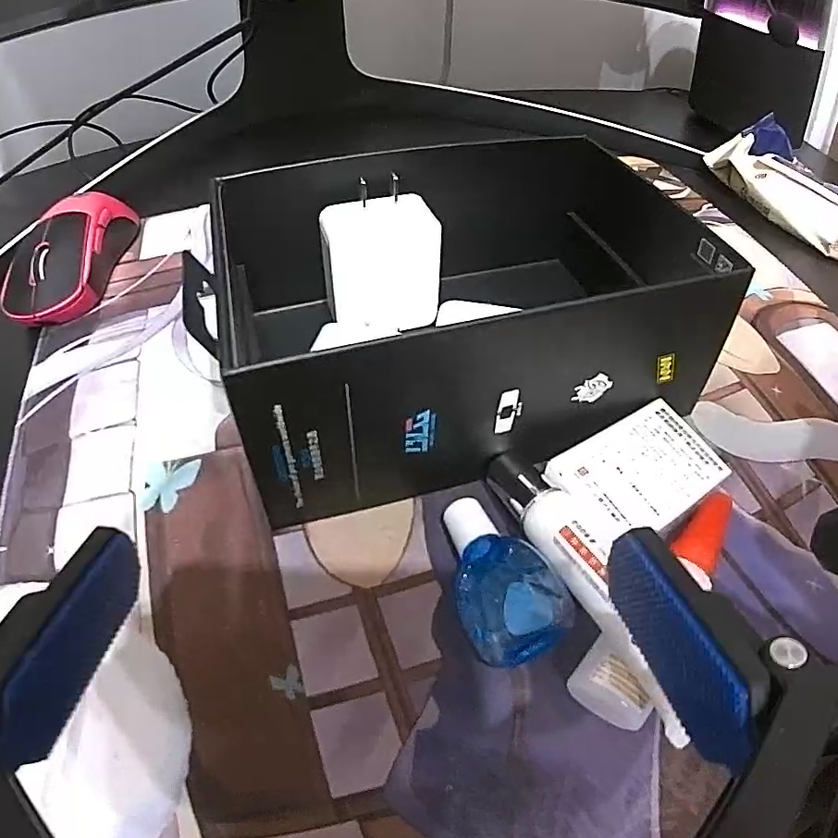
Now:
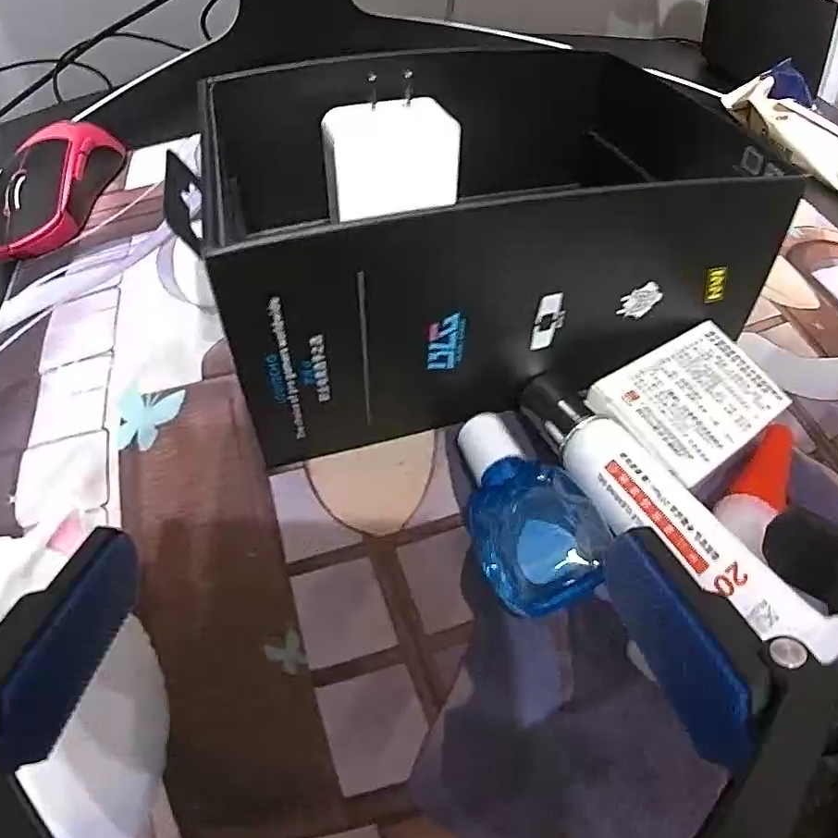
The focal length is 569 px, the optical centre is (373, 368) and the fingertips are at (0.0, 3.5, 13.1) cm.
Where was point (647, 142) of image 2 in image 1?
[619, 227]
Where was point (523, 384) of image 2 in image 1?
[488, 461]
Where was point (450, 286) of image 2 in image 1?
[425, 387]
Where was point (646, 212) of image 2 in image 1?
[600, 316]
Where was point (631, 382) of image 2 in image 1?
[583, 459]
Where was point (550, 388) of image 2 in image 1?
[511, 464]
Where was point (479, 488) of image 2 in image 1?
[461, 561]
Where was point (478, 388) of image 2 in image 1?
[449, 465]
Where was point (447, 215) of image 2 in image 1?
[422, 336]
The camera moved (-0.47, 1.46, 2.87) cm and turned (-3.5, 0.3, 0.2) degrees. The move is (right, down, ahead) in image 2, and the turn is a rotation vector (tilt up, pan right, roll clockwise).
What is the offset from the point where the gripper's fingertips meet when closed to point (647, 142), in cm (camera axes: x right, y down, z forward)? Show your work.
Match in image 1: (619, 227)
Lens distortion: too large to triangulate
Estimated depth ~ 20.2 cm
Right of the camera ~ 11.3 cm
Down from the camera ~ -9.3 cm
Offset = (right, down, depth) - fingertips = (11.3, -9.3, 20.2) - (0.0, 3.5, 13.1) = (11.3, -12.8, 7.1) cm
Between the fingers? no
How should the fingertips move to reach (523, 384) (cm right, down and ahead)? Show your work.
Match in image 1: (488, 461)
Lens distortion: small
Corrected for the turn = (488, 461) rotated by (3.5, -0.3, -0.2) degrees = (484, 425)
Parallax in y = 425 - 384 = 41 px
Pixels from centre = 425 - 368 = 57 px
Depth = (focal length * move down - pixels from centre * move ahead) / parallax = (569 * 1.46 - 57 * 2.87) / 41 = (830.74 - 163.59) / 41 = 667.15 / 41 = 16.3 cm
Right of the camera = (x - centre x) * depth / focal length = (523 - 373) * 16.3 / 569 = 4.3 cm
Down from the camera = (y - centre y) * depth / focal length = (384 - 368) * 16.3 / 569 = 0.5 cm
Offset = (right, down, depth) - fingertips = (4.3, 0.5, 16.3) - (0.0, 3.5, 13.1) = (4.3, -3.0, 3.2) cm
Between the fingers? no
